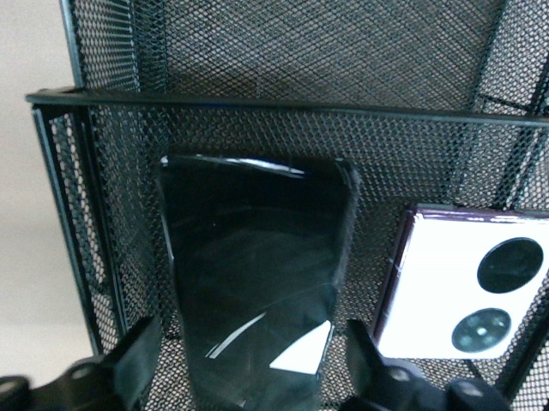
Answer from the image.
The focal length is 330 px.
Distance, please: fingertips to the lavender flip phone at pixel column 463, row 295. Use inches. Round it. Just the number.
4

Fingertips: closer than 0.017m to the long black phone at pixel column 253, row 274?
nope

